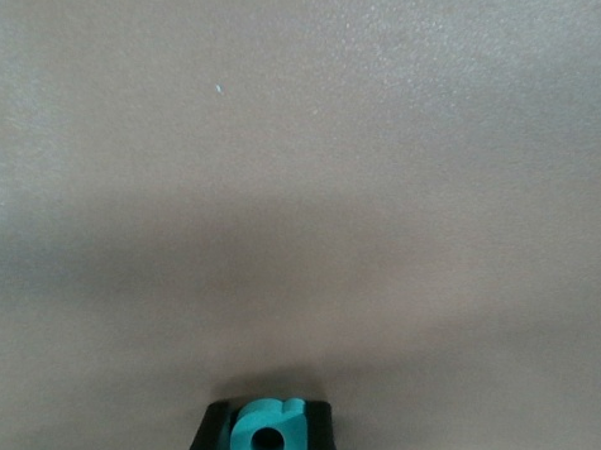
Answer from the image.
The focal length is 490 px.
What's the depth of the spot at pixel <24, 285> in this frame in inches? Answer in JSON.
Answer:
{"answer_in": 5.7}
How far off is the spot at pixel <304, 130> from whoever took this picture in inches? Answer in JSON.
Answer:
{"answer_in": 5.4}
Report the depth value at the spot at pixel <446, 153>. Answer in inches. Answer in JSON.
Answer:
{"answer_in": 5.5}
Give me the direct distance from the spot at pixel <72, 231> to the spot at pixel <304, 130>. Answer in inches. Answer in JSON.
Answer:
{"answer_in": 2.9}
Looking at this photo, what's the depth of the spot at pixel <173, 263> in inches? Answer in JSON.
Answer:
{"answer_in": 5.7}
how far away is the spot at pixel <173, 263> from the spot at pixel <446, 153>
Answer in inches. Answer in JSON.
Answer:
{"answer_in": 3.3}
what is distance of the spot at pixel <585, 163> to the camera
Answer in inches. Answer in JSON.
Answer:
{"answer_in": 5.6}
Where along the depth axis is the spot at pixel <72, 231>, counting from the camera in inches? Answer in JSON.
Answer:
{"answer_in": 5.6}
